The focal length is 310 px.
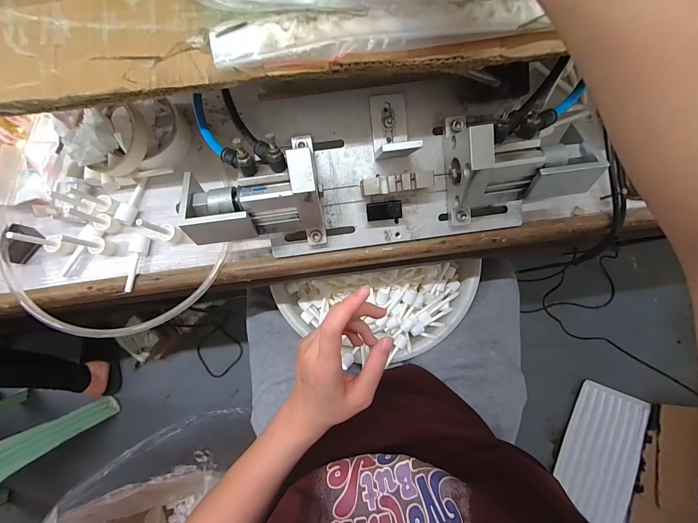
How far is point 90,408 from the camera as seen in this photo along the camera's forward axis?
0.94 meters

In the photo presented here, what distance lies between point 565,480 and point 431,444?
1.04 m

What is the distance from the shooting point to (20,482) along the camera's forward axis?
101.9cm

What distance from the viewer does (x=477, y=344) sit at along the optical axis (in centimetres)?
48.6

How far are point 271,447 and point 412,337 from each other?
0.983 ft

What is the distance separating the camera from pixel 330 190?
1.095 ft

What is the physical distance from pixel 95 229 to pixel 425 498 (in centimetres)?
41.6

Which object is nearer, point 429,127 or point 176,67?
point 176,67

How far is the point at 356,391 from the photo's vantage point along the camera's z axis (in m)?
0.27

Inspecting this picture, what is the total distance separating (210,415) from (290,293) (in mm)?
521

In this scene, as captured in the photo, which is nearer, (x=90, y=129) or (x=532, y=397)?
(x=90, y=129)

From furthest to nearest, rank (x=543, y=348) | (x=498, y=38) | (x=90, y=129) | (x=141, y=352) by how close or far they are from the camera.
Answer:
(x=543, y=348) → (x=141, y=352) → (x=90, y=129) → (x=498, y=38)

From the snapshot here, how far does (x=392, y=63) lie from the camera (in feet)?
0.77

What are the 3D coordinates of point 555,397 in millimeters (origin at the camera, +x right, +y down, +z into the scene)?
(695, 457, 1048)

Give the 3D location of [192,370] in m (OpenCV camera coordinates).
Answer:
(-0.518, 0.361, 1.028)

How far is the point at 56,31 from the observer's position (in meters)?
0.24

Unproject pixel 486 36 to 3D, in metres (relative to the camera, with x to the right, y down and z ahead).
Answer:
(0.101, -0.165, 0.229)

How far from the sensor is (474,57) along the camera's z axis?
0.24 metres

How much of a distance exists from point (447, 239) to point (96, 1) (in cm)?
37.6

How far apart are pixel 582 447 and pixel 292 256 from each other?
1208 millimetres

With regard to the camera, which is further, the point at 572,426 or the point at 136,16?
the point at 572,426

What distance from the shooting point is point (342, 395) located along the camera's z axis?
0.27m

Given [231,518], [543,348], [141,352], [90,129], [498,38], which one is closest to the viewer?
[498,38]
